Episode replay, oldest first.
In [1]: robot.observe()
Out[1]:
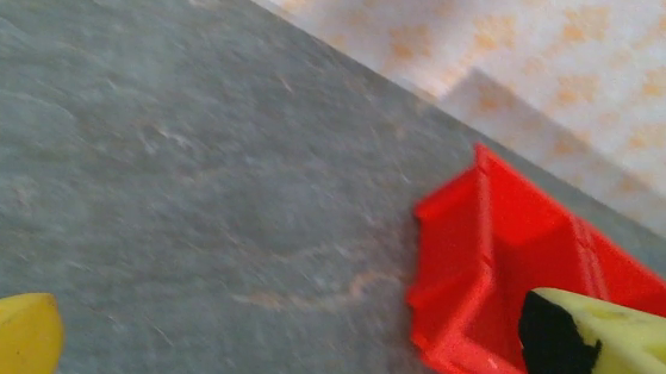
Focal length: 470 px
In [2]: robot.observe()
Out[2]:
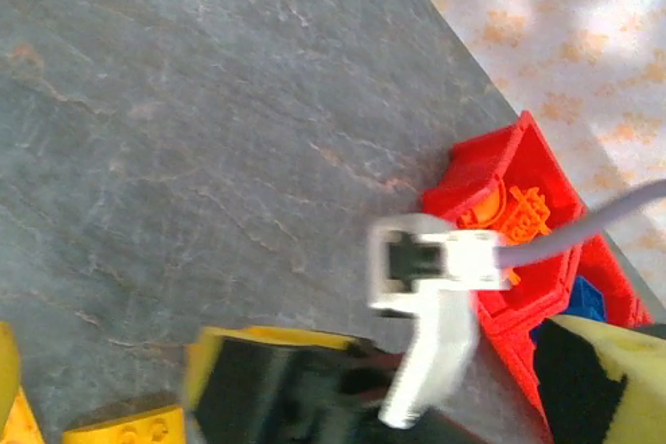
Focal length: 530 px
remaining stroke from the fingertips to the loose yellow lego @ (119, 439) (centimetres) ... 9
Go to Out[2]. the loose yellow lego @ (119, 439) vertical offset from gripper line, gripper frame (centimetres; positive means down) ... 16
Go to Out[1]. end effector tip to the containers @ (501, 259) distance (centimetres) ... 41
